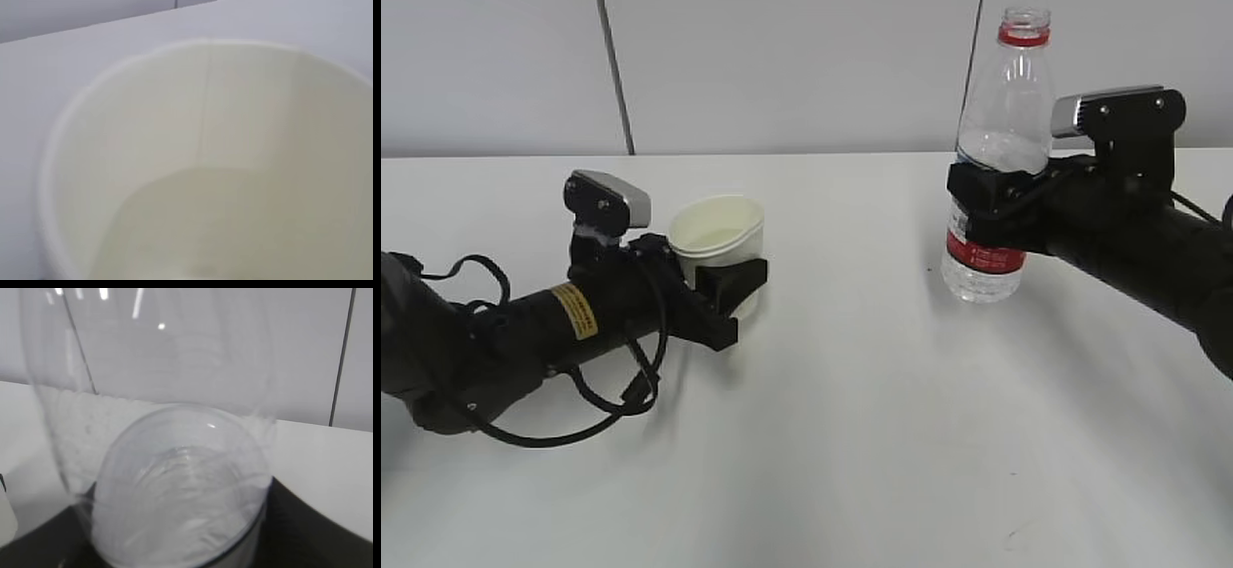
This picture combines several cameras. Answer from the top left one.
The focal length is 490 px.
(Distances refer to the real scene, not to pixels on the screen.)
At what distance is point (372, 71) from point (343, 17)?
12.5 centimetres

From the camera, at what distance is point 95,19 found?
1.328ft

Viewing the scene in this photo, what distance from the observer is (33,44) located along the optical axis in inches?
13.72

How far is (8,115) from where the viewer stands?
275 mm

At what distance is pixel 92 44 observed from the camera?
360 millimetres

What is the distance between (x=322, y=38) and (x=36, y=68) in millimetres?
247

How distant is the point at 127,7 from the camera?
0.422 metres

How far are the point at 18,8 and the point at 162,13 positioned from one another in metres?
0.124

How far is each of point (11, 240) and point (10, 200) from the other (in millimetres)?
24

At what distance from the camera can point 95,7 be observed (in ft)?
1.308

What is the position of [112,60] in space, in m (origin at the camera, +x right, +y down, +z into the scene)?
(-0.051, -0.055, 0.342)

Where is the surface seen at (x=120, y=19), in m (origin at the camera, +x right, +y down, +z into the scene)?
(-0.057, -0.104, 0.422)

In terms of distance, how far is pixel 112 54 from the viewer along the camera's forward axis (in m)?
0.351

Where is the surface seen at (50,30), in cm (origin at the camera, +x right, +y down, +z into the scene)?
(-10.4, -8.4, 38.1)

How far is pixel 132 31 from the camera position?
1.278 feet

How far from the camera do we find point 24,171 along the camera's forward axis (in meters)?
0.239

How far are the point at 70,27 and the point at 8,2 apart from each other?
5.6 centimetres
